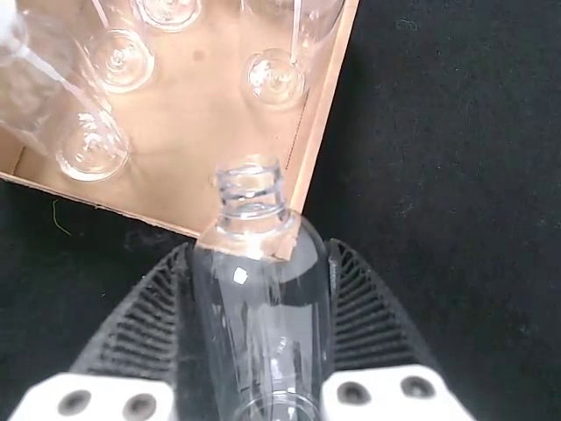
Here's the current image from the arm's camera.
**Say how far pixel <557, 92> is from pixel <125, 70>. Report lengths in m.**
0.270 meters

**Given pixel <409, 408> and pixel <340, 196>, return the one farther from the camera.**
pixel <340, 196>

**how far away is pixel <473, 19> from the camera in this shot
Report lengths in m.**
0.260 meters

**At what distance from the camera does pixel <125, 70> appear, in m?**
0.228 meters

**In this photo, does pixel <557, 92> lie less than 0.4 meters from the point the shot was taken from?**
yes

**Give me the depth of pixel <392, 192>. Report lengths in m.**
0.237 meters

